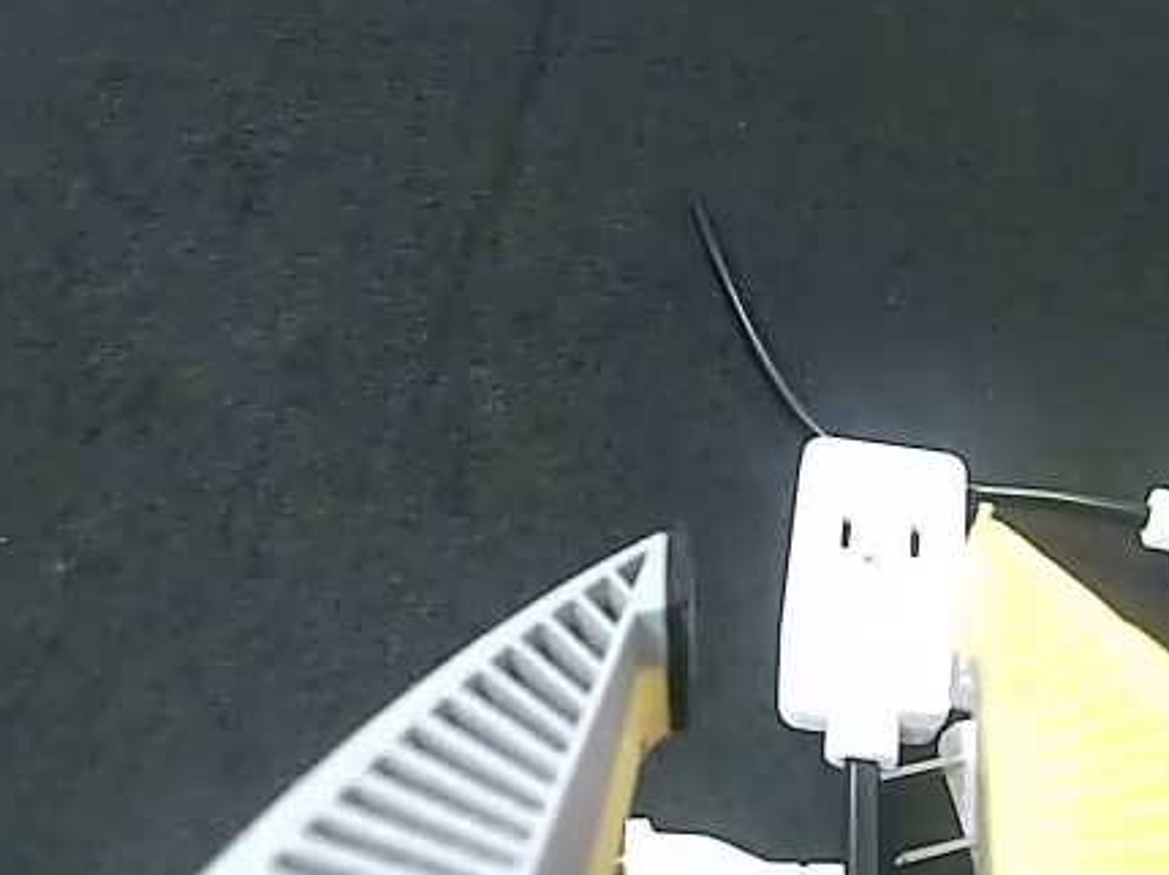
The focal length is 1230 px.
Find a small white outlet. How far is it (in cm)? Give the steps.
Location: (879, 509)
Edge pixels: (856, 753), (886, 447)
Apparent size = √((886 - 856)² + (753 - 447)²) = 307 px
Actual size ≈ 5.2 cm
Distance = focal length · actual size / apparent size = 1230 · 5.2 / 307 = 20.8 cm
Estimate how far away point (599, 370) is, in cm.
24.9
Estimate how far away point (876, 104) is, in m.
0.302
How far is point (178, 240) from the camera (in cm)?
26.2
